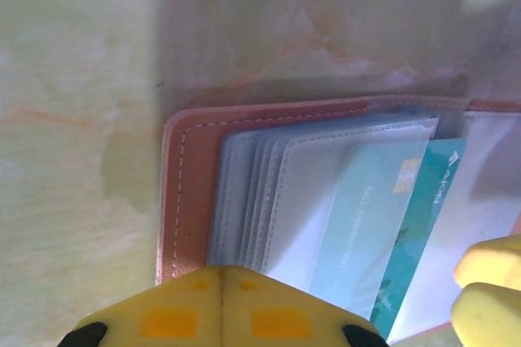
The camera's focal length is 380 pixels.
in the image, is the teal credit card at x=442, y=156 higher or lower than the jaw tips The teal credit card at x=442, y=156 is higher in the image.
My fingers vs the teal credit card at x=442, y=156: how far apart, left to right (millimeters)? Something like 67 millimeters to the right.
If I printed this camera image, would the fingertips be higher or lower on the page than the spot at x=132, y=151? In the camera image, the fingertips appear lower than the spot at x=132, y=151.
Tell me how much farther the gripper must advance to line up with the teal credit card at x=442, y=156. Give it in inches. Approximately 1.2 inches.
